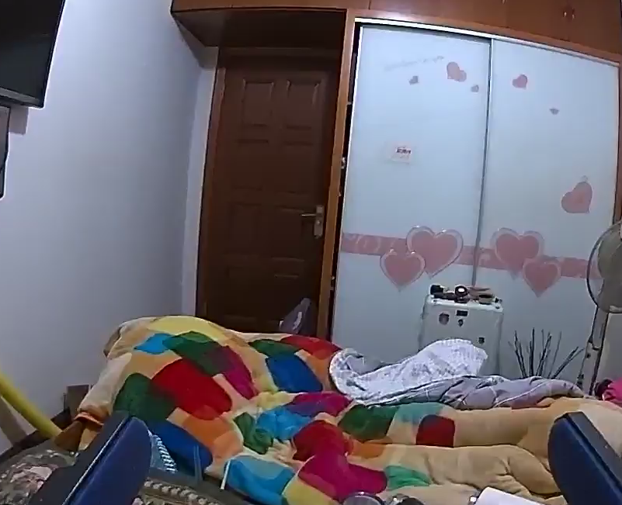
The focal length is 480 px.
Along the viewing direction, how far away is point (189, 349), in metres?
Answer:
Approximately 1.10m.
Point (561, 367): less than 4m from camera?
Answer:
Yes.
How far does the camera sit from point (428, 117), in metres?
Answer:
Approximately 2.36m.
